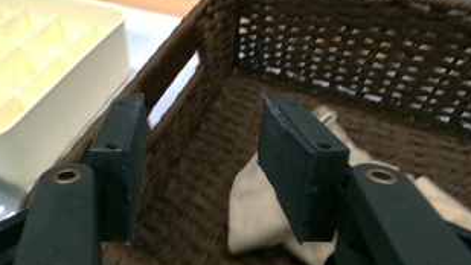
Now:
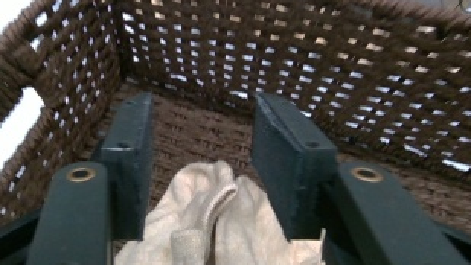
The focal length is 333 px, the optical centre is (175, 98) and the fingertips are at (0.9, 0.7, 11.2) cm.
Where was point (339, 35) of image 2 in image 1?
[405, 27]
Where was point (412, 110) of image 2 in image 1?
[466, 87]
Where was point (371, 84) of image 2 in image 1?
[430, 66]
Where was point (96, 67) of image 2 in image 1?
[223, 52]
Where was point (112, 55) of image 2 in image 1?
[230, 47]
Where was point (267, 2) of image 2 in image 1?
[352, 4]
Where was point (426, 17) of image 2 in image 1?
[468, 8]
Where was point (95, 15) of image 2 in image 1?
[228, 15]
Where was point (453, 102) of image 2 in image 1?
out of view
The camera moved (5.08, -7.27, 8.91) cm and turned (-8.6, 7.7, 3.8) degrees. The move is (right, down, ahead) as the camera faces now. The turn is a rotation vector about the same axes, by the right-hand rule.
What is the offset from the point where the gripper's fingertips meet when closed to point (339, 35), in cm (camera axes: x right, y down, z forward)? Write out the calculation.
Same point in image 1: (405, 27)
Lens distortion: small
Without the rotation = (405, 27) rotated by (8.6, -7.7, -3.8) degrees = (346, -33)
Shift in y = -33 − 35 = -68 px
Pixels from centre = -33 − 98 = -131 px
Depth = (focal length × move down − pixels from centre × move ahead) ÷ shift = (333 × (-7.27) − (-131) × 8.91) ÷ (-68) = (-2420.91 − (-1167.21)) ÷ (-68) = -1253.7 ÷ (-68) = 18.4 cm
Right of the camera = (x − centre x) × depth ÷ focal length = (339 − 175) × 18.4 ÷ 333 = 9.1 cm
Down from the camera = (y − centre y) × depth ÷ focal length = (35 − 98) × 18.4 ÷ 333 = -3.5 cm
From the fingertips = (right, down, depth) − fingertips = (9.1, -3.5, 18.4) − (0.9, 0.7, 11.2) = (8.2, -4.2, 7.2) cm
Between the fingers? no
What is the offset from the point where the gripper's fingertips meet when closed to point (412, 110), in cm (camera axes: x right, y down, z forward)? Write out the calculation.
Same point in image 1: (466, 87)
Lens distortion: small
Without the rotation = (466, 87) rotated by (8.6, -7.7, -3.8) degrees = (397, 23)
Shift in y = 23 − 110 = -87 px
Pixels from centre = 23 − 98 = -75 px
Depth = (focal length × move down − pixels from centre × move ahead) ÷ shift = (333 × (-7.27) − (-75) × 8.91) ÷ (-87) = (-2420.91 − (-668.25)) ÷ (-87) = -1752.66 ÷ (-87) = 20.1 cm
Right of the camera ≈ 14.5 cm
Down from the camera ≈ 0.7 cm
From the fingertips = (right, down, depth) − fingertips = (14.5, 0.7, 20.1) − (0.9, 0.7, 11.2) = (13.6, 0.0, 8.9) cm
Between the fingers? no
